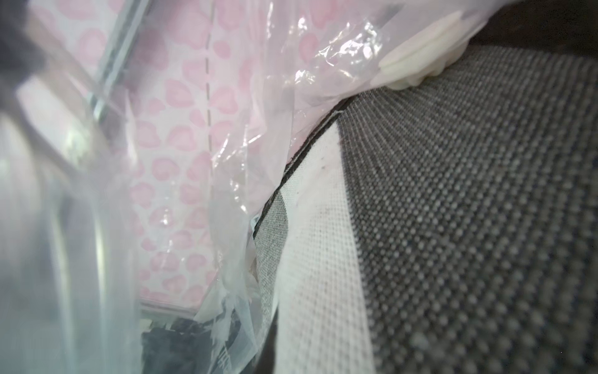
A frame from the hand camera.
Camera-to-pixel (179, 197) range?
21.4 inches

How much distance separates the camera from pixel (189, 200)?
21.7 inches

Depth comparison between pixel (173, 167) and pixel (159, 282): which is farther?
pixel (159, 282)

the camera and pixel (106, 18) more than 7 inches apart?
yes

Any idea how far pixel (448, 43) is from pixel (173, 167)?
22.4 inches

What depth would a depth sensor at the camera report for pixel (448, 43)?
2.5 inches

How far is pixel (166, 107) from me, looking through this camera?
18.3 inches

